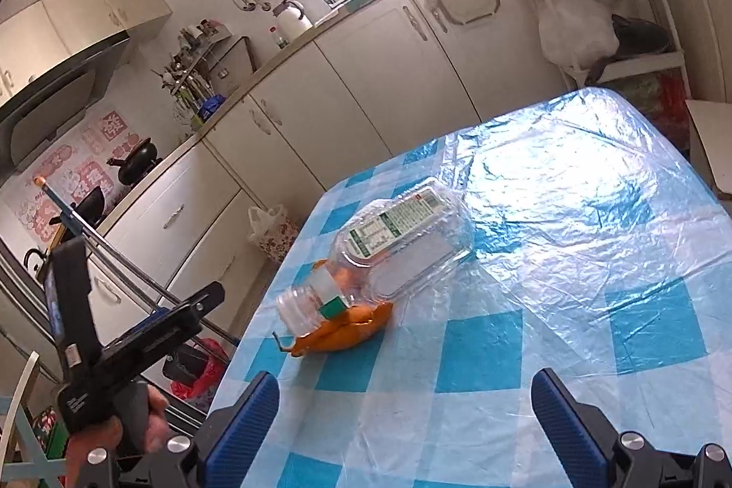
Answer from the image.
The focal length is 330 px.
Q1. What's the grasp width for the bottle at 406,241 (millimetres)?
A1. 73 mm

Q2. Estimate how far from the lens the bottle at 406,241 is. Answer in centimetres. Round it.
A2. 24 cm

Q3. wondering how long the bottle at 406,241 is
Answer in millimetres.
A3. 161 mm

